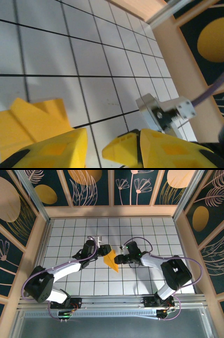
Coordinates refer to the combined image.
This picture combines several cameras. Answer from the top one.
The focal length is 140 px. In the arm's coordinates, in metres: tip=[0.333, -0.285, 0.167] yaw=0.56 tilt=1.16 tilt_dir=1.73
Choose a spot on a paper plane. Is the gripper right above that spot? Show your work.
Paper plane: pixel (33, 119)
Spot straight below the gripper: (38, 151)
Error right in the image ≈ -0.020 m
Error up in the image ≈ 0.043 m
Image right, in the arm's axes = (cos(yaw), sin(yaw)) = (cos(0.56), sin(0.56)) = (0.847, 0.531)
Image up, in the arm's axes = (-sin(yaw), cos(yaw)) = (-0.531, 0.847)
Move = error right · image right + error up · image up = -0.020 · (0.847, 0.531) + 0.043 · (-0.531, 0.847) = (-0.040, 0.026) m
New position = tip + move = (0.333, -0.285) + (-0.040, 0.026) = (0.293, -0.259) m
Length of the move = √((-0.040)² + 0.026²) = 0.048 m
Lined up (within 0.02 m)? 0.048 ≥ 0.02, so no
